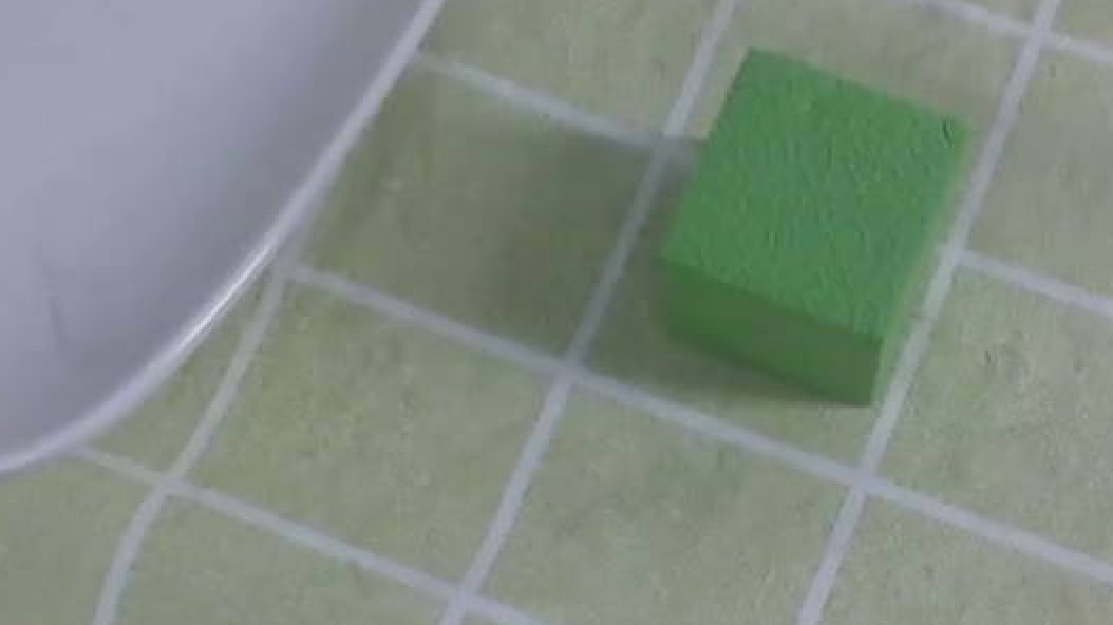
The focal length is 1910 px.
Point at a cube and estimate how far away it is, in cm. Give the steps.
Location: (818, 197)
Opposite edges: (753, 366), (862, 85)
Apparent span = √((862 − 753)² + (366 − 85)²) = 301 px
Actual span ≈ 4.4 cm
Depth = focal length × actual span / apparent span = 1910 × 4.4 / 301 = 27.9 cm
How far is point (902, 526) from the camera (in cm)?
28.6
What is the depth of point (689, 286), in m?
0.27
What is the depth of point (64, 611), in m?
0.29
